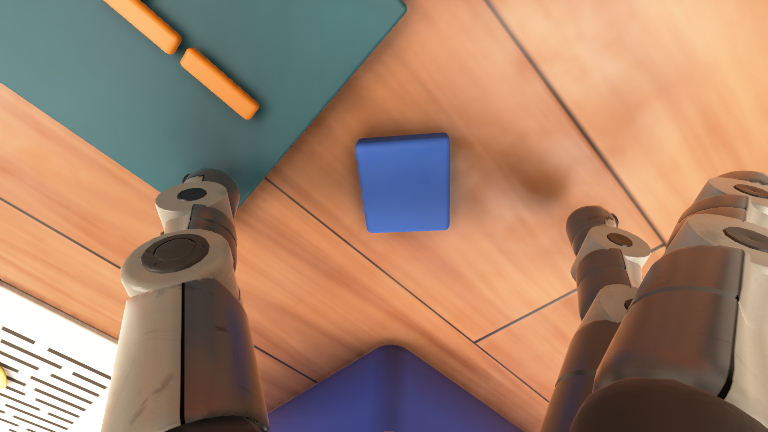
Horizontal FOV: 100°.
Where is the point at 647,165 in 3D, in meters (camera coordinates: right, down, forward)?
(0.137, -0.026, 0.169)

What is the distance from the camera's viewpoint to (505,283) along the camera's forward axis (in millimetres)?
217

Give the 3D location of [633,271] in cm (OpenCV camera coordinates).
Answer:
(8.9, 2.0, 11.5)

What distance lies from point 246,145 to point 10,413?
0.467 m

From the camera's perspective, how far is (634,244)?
0.412ft

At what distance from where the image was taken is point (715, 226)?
78 mm

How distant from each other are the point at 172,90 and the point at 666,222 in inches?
10.65

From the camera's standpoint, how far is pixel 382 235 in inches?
8.02

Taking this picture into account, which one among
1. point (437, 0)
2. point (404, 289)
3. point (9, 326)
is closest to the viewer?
point (437, 0)

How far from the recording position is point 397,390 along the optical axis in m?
0.220

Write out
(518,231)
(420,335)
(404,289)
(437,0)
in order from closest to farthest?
(437,0) < (518,231) < (404,289) < (420,335)

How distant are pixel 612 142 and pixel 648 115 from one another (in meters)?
0.018

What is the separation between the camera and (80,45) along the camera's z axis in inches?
5.75

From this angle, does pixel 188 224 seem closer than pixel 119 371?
No

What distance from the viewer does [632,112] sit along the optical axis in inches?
6.12

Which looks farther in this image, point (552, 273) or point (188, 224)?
point (552, 273)

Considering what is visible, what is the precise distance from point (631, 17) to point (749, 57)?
0.186ft

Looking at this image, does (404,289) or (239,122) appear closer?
(239,122)

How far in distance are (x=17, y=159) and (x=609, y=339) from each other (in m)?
0.306

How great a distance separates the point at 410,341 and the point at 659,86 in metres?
0.218

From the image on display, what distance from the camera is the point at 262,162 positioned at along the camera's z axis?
6.69 inches

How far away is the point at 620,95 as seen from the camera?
0.152 metres

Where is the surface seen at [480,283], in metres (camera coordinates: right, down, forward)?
(0.065, 0.045, 0.219)
